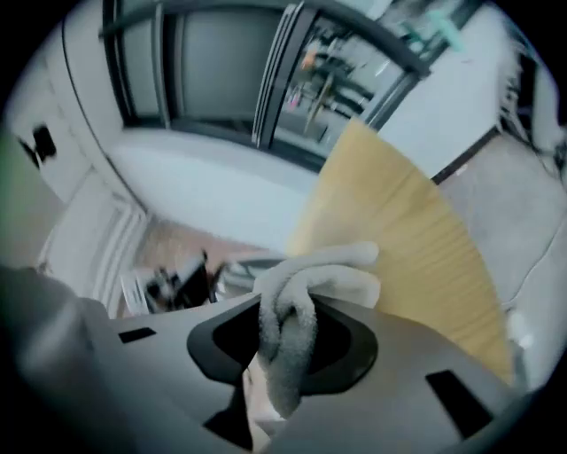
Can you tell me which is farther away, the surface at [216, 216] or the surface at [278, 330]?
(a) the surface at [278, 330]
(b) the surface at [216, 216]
b

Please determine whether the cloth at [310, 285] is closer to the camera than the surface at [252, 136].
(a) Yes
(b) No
a

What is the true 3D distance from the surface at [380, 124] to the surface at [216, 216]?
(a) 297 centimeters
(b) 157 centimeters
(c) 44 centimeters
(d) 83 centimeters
b

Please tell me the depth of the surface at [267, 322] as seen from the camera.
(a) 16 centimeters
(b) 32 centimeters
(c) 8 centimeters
c

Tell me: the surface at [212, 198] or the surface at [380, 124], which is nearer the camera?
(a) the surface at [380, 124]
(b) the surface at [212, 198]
a

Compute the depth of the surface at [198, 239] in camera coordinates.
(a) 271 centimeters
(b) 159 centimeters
b

